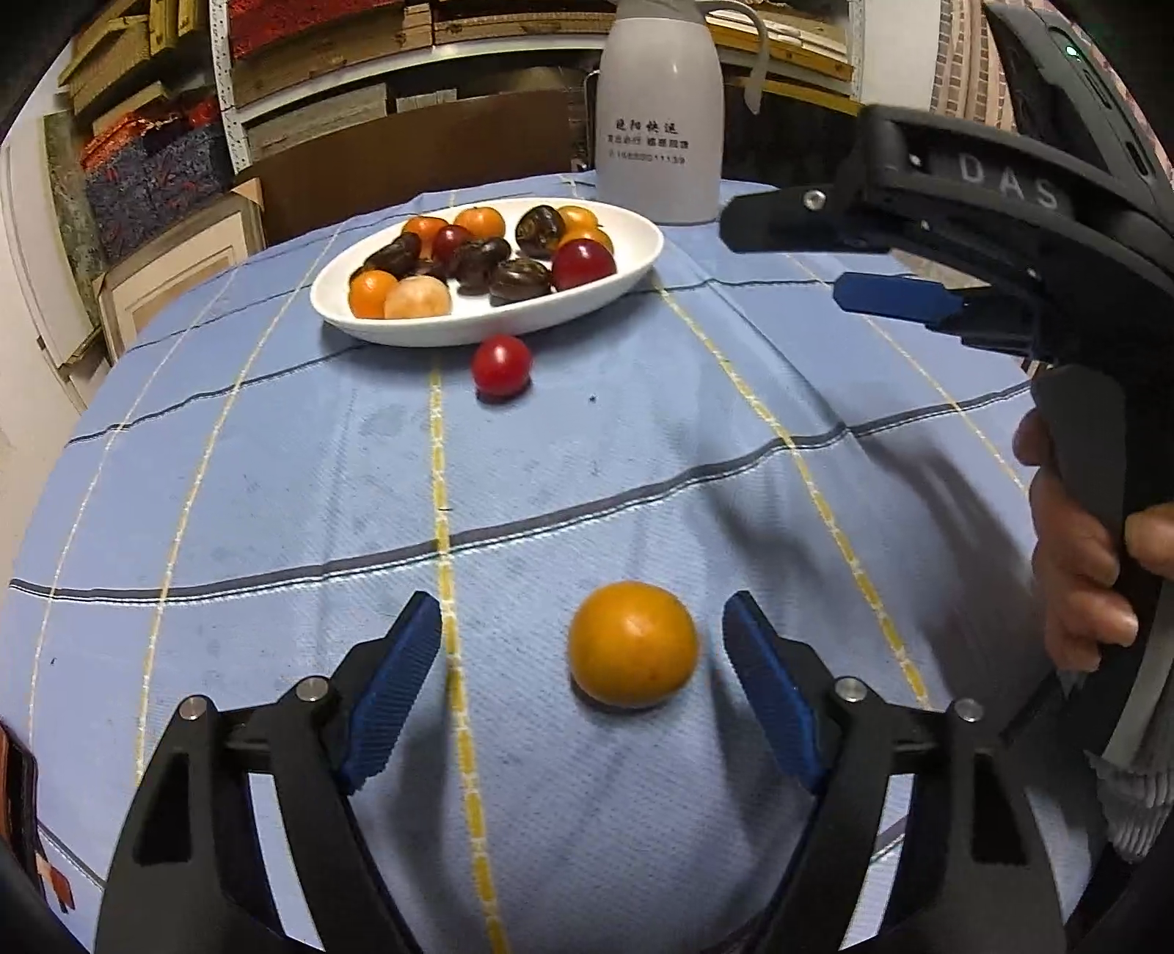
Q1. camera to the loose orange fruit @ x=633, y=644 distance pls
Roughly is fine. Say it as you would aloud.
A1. eleven centimetres

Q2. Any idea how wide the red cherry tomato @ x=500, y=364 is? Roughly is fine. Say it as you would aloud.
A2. three centimetres

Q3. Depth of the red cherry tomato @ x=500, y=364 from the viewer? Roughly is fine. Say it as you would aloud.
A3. twenty centimetres

